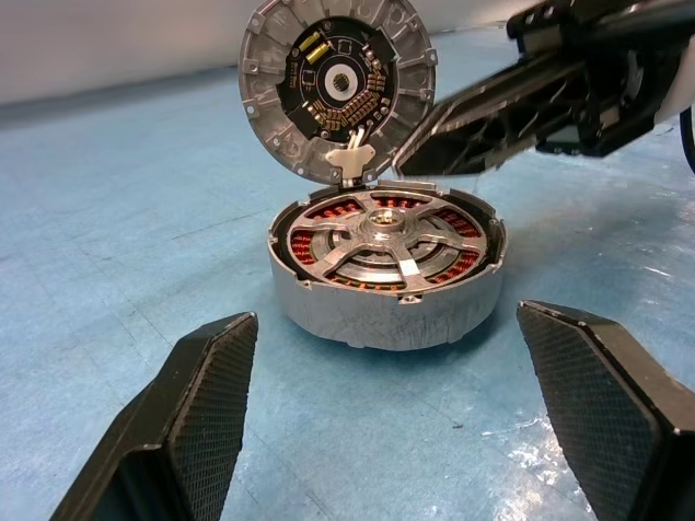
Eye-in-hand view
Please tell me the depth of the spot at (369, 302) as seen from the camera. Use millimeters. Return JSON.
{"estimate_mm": 131}
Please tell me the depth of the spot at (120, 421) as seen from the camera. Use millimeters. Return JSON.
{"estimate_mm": 66}
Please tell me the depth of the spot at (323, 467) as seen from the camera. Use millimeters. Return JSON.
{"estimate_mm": 119}
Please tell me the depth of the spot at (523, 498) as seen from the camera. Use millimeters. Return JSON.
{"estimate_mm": 111}
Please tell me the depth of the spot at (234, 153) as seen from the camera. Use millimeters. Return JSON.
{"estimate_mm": 311}
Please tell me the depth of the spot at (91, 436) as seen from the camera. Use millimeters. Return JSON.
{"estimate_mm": 129}
